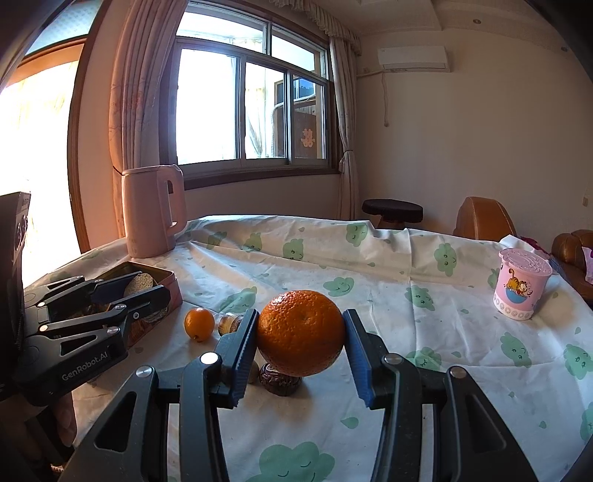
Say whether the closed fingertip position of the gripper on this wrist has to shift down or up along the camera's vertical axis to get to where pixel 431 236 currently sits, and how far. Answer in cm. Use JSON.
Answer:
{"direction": "up", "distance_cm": 7.3}

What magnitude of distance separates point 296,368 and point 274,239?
372 millimetres

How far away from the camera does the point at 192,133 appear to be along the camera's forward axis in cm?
117.9

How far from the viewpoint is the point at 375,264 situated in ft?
1.226

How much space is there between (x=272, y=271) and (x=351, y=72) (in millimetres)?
2560

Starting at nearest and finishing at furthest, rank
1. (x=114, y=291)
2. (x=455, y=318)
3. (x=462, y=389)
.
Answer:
(x=462, y=389), (x=114, y=291), (x=455, y=318)

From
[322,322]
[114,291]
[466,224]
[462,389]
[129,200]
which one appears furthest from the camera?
[466,224]

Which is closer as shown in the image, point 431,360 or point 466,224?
point 431,360

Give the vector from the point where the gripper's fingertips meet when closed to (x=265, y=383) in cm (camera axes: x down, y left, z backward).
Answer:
(7.0, 2.9, -3.8)

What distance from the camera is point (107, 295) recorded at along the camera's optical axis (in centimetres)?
13.5

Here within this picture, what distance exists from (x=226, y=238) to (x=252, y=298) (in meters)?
0.227

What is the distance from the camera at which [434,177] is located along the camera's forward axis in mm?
1938

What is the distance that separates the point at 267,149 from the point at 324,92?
100.6cm

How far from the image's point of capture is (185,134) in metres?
1.136

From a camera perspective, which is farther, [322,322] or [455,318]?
[455,318]

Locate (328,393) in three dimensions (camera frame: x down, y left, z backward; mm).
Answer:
(118, -25, -169)

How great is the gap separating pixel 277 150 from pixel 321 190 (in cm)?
61.4

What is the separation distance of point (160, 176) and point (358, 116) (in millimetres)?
2487

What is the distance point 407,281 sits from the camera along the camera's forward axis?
341mm

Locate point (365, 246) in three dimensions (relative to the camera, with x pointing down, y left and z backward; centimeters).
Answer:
(-1.7, -12.0, -39.4)

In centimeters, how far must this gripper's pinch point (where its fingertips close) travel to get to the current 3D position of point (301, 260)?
29.9

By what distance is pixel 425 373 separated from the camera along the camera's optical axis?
6.7 centimetres

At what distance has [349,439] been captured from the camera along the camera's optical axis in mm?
125

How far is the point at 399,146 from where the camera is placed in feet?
6.781

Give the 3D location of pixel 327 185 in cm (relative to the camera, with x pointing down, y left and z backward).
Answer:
(-70.0, -29.0, -220.8)

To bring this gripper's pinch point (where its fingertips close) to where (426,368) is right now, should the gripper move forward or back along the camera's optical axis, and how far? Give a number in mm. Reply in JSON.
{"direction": "forward", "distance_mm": 45}
